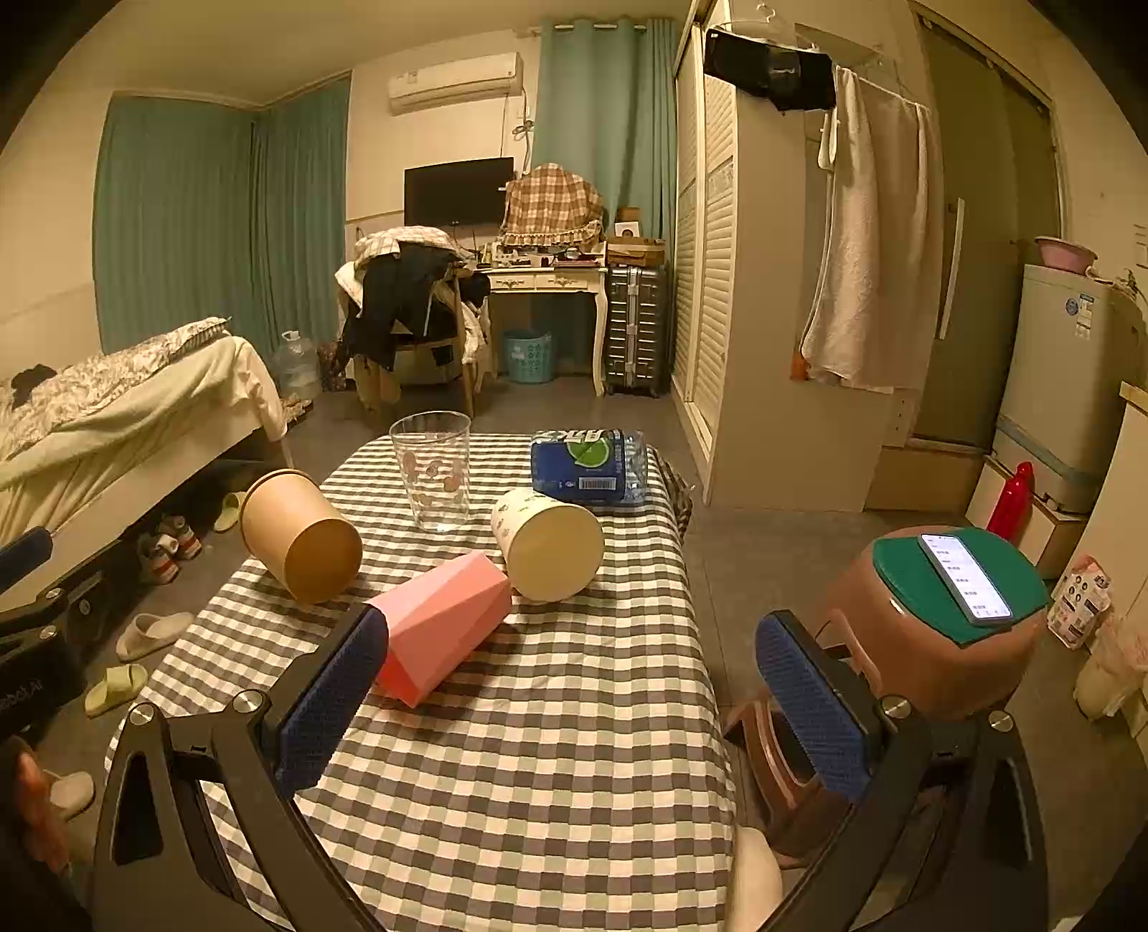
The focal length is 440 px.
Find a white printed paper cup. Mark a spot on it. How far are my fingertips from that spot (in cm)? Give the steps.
Where the fingertips would meet: at (577, 603), depth ~ 12.9 cm
White printed paper cup: at (552, 542), depth ~ 28.7 cm
Ahead = object depth - fingertip depth = 28.7 - 12.9 = 15.8 cm
Right of the fingertips ~ -1.5 cm
Down from the fingertips ~ 0.3 cm
Straight-line distance = sqrt(ahead**2 + right**2 + down**2) = sqrt(15.8**2 + (-1.5)**2 + 0.3**2) = 15.9 cm
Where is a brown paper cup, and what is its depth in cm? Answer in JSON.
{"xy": [288, 525], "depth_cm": 26.3}
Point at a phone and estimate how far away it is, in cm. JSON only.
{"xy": [946, 551], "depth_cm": 38.6}
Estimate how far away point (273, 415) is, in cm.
135.9
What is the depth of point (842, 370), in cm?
106.2
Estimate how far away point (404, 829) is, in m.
0.15
